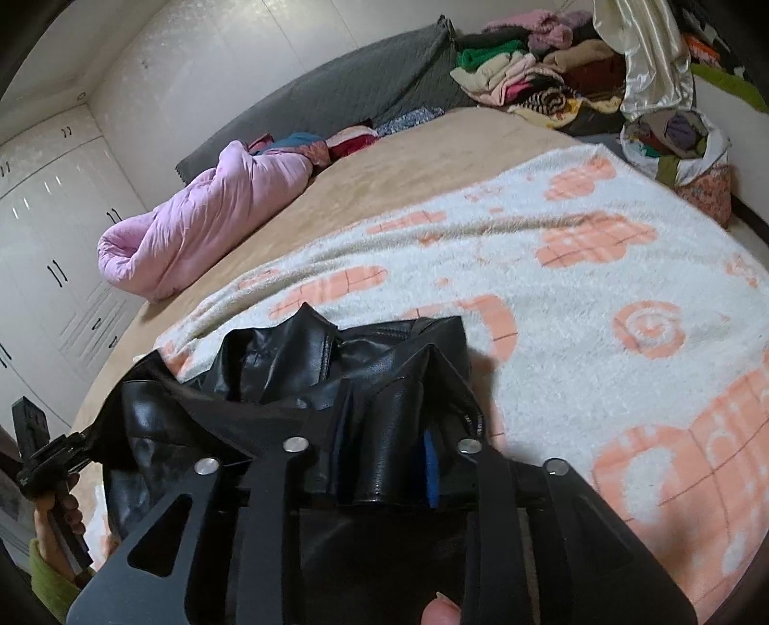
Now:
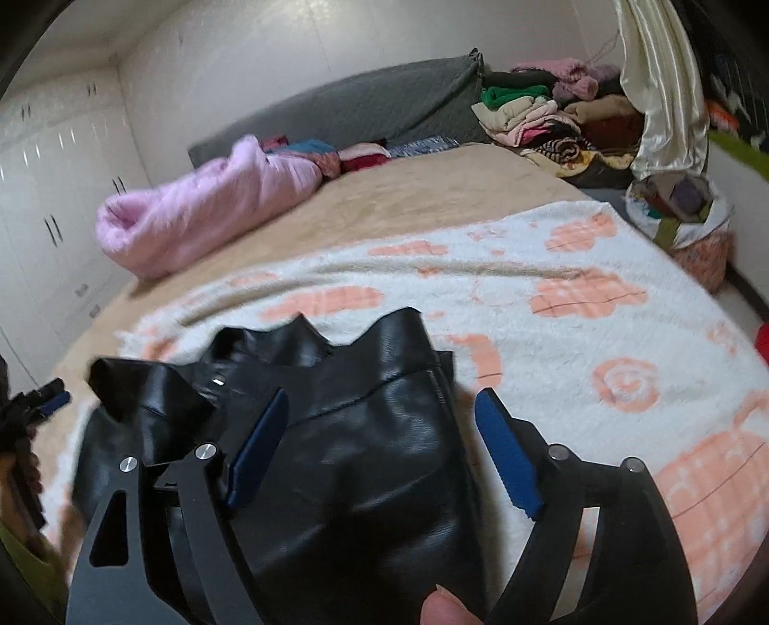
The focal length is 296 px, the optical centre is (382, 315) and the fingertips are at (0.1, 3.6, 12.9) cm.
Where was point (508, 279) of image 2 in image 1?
[511, 235]
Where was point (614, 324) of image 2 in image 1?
[627, 266]
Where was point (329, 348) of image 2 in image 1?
[338, 333]
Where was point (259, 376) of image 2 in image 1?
[271, 373]
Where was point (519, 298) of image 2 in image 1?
[525, 252]
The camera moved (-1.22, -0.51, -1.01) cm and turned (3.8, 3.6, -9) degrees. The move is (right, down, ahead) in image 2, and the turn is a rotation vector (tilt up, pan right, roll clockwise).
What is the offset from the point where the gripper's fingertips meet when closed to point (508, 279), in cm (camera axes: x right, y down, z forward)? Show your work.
Match in image 1: (511, 235)
Lens distortion: too large to triangulate
Estimated depth: about 33.2 cm
Right of the camera: about 15.2 cm
Down from the camera: about -4.3 cm
From the fingertips = (right, down, depth) - fingertips = (15.2, -4.3, 33.2) - (0.1, 3.6, 12.9) = (15.1, -7.9, 20.3) cm
Would the fingertips close on that exact spot? no
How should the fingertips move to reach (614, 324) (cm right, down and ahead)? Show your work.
Match in image 1: (627, 266)
Lens distortion: too large to triangulate
Estimated depth: about 22.4 cm
Right of the camera: about 22.9 cm
Down from the camera: about 0.9 cm
From the fingertips = (right, down, depth) - fingertips = (22.9, 0.9, 22.4) - (0.1, 3.6, 12.9) = (22.8, -2.7, 9.5) cm
Would the fingertips close on that exact spot? no
